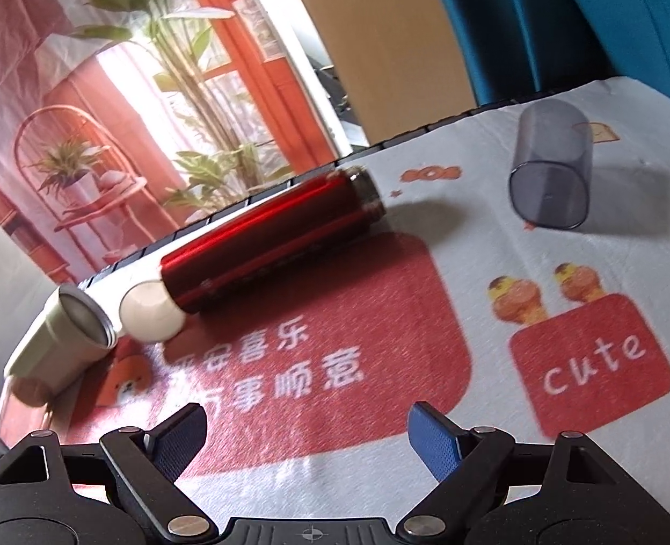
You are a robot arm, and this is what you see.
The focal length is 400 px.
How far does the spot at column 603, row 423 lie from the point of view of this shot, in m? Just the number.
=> 0.167
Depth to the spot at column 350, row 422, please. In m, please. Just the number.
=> 0.230
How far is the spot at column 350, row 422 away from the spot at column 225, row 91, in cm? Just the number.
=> 74.5
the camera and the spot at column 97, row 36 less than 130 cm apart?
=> yep
